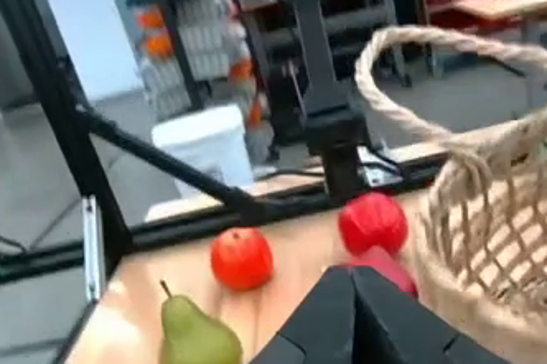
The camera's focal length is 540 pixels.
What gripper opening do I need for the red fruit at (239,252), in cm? 7.1 centimeters
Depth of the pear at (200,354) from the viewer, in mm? 462 millimeters
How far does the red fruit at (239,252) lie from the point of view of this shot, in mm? 613 millimeters
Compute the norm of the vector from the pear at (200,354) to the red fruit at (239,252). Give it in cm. 16.9 centimeters
